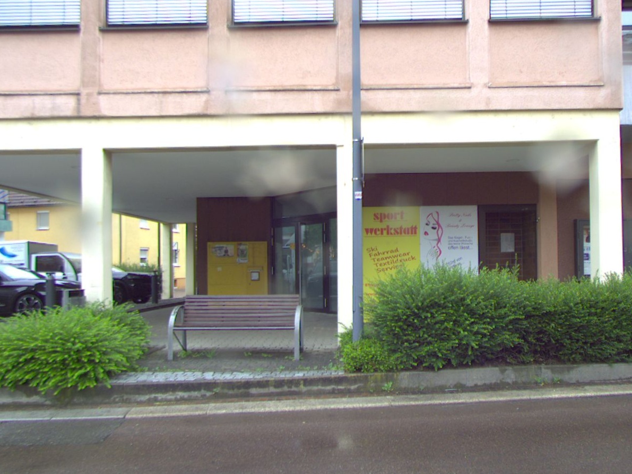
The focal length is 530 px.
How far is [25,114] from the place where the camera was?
28.0ft

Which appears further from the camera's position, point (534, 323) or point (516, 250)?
point (516, 250)

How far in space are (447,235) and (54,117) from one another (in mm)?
7299

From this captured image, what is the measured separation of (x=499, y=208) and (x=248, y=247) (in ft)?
21.8

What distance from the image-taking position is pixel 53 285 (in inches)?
490

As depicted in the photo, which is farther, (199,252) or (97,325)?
(199,252)

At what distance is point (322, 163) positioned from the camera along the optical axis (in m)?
10.1

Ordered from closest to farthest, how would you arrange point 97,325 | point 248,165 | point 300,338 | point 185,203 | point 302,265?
point 97,325 → point 300,338 → point 248,165 → point 302,265 → point 185,203

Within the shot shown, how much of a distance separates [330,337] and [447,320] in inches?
117

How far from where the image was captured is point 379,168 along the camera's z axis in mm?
10677

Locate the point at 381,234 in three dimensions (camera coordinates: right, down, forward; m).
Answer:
(1.36, -0.05, 10.76)

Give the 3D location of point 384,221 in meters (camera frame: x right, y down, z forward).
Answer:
(1.43, -0.30, 10.77)

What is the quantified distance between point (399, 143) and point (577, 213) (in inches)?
181

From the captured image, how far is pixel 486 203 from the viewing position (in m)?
10.6

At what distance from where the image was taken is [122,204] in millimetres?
16529

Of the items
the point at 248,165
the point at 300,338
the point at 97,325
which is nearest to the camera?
the point at 97,325

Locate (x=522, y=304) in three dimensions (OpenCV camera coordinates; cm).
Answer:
(256, 80, 635)

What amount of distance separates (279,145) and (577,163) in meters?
6.19

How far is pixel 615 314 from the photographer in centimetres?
647

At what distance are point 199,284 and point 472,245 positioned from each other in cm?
734

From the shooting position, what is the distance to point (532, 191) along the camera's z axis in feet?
34.3

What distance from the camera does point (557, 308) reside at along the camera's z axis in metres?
6.39

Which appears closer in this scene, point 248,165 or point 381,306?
point 381,306
